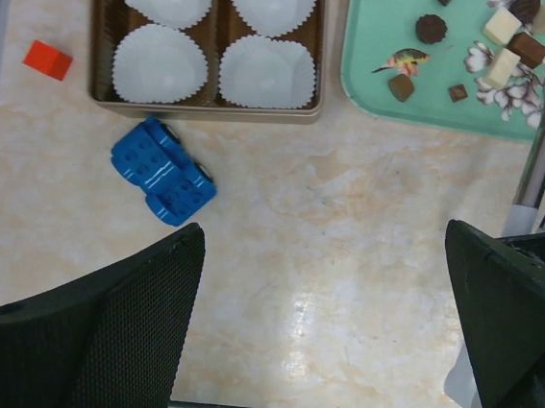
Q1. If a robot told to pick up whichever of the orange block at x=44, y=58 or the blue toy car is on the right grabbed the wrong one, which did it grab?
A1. the orange block

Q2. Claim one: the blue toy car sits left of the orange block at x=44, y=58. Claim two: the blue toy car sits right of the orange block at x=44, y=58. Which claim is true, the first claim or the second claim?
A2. the second claim

